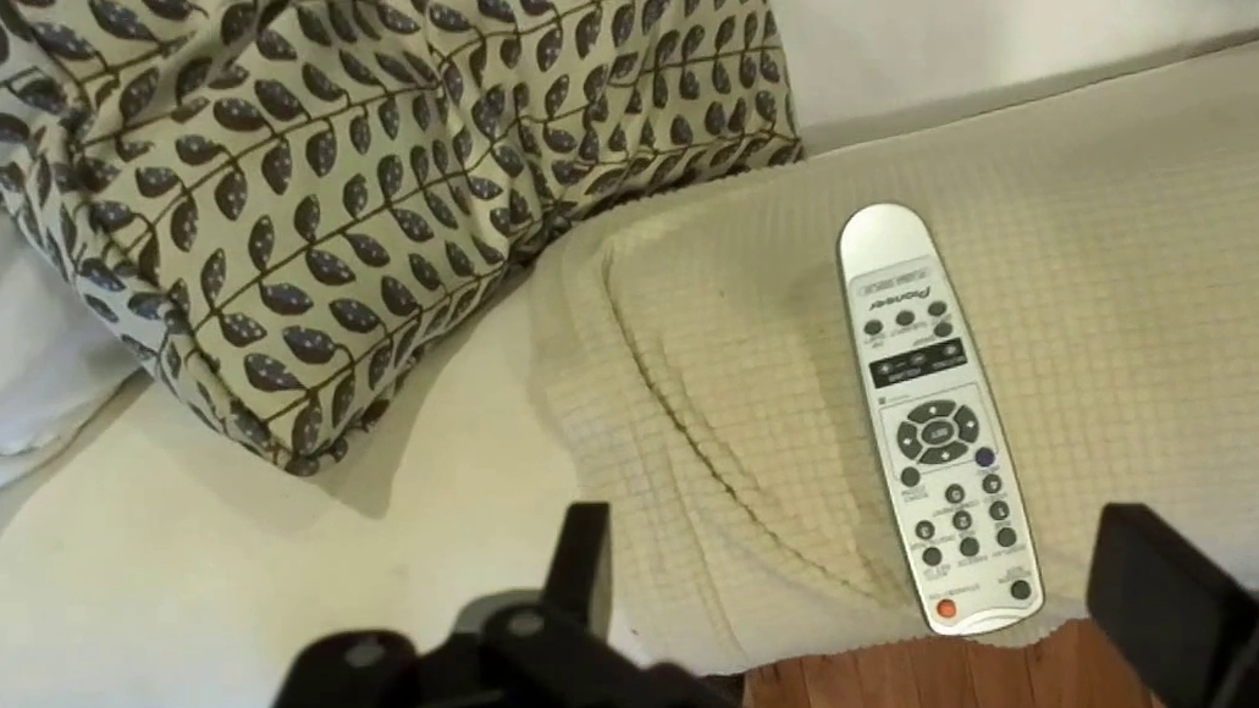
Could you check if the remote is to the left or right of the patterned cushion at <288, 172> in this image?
Right

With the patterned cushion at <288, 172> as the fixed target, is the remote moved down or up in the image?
Up

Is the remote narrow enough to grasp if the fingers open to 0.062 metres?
Yes

